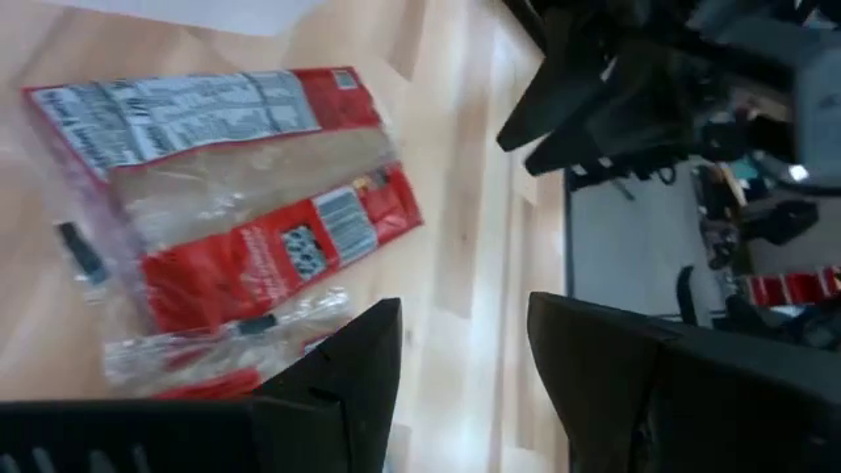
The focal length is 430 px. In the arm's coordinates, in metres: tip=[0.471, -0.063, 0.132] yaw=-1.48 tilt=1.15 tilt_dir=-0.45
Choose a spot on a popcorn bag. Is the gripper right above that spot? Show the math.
Popcorn bag: at (231, 170)
Where the gripper would land: (252, 380)
Offset right in the picture ≈ -0.035 m
Offset up in the picture ≈ 0.082 m
Picture right, in the arm's axes = (cos(yaw), sin(yaw)) = (cos(-1.48), sin(-1.48)) = (0.091, -0.996)
Picture up, in the arm's axes = (-sin(yaw), cos(yaw)) = (0.996, 0.091)
Move = offset right × picture right + offset up × picture up = -0.035 × (0.091, -0.996) + 0.082 × (0.996, 0.091) = (0.078, 0.042) m
Goal = tip + move = (0.471, -0.063) + (0.078, 0.042) = (0.549, -0.021) m
Length of the move = √(0.078² + 0.042²) = 0.089 m
Lined up (within 0.02 m)? 0.089 ≥ 0.02, so no
